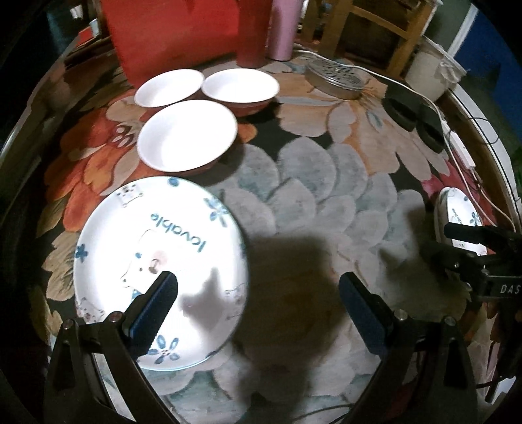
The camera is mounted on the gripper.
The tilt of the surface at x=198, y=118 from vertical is 41°.
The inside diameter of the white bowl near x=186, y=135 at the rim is 10.1 centimetres.
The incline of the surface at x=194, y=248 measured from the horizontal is 1°.
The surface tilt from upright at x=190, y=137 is 73°.
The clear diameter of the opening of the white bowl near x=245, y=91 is 10.0 centimetres.
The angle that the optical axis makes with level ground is 66°.
